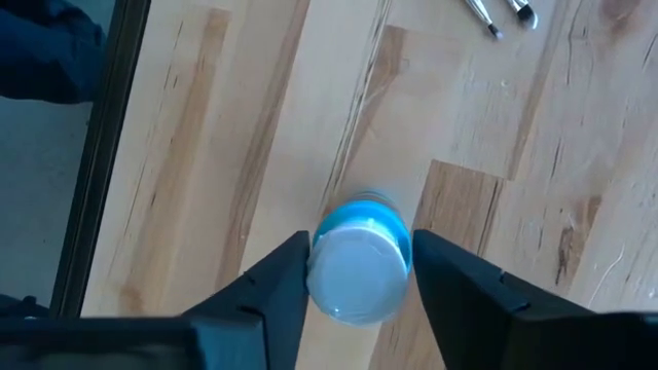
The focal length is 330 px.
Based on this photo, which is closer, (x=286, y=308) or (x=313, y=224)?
(x=286, y=308)

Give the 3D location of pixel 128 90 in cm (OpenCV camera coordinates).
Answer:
(-12.6, -5.7, 19.9)

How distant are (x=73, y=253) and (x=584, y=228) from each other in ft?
0.976

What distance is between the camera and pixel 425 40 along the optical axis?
177 mm

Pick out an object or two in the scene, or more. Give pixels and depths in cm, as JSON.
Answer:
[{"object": "upright teal bottle", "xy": [359, 258], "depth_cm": 8.6}]

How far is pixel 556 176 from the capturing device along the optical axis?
171mm

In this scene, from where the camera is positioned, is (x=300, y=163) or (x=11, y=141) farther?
(x=11, y=141)

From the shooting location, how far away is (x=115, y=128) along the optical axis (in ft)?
0.659

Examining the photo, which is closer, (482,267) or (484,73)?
(482,267)

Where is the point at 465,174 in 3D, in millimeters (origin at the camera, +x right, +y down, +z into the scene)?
(69, -6, 177)

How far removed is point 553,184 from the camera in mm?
172

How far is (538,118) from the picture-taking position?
0.171 meters

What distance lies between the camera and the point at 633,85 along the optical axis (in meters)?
0.165

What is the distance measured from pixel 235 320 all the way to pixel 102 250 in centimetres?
20.1

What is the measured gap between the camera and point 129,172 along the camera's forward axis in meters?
0.201

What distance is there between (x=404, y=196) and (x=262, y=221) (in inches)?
3.21

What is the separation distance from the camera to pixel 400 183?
0.595 feet

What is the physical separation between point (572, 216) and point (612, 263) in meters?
0.031
